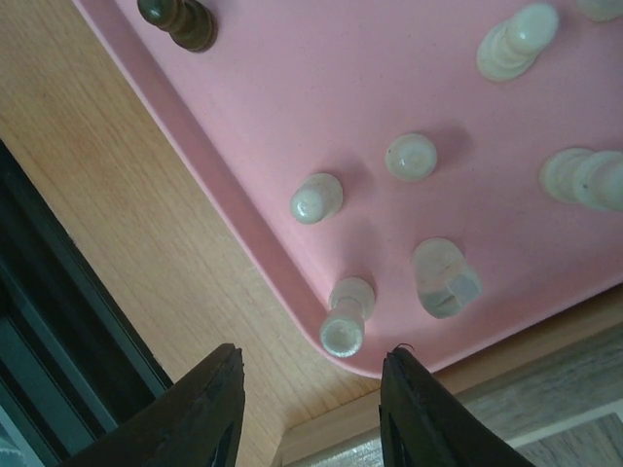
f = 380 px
Q1. What distance separates pixel <530, 31> from pixel <144, 102>? Use centimeters. Roughly is fine. Spell it out.
A1. twelve centimetres

Q2. What distance separates pixel <391, 223> from pixel <180, 24>? Use centimeters. Roughly is fine. Spell it out.
A2. nine centimetres

Q3. What distance separates pixel <139, 148> from pixel <296, 409>? Use centimeters. Roughly is fine. Spell it out.
A3. twelve centimetres

Q4. Pixel <180, 24> is how far from the camera? Use centimeters. Roughly is fine. Spell it out.
A4. eleven centimetres

Q5. What's the depth of pixel <530, 31> in this frame? Use centimeters. Roughly is fine. Spell it out.
A5. nine centimetres

Q6. Say the depth of pixel <144, 102>. Use centimeters. Roughly is fine. Spell it out.
A6. thirteen centimetres

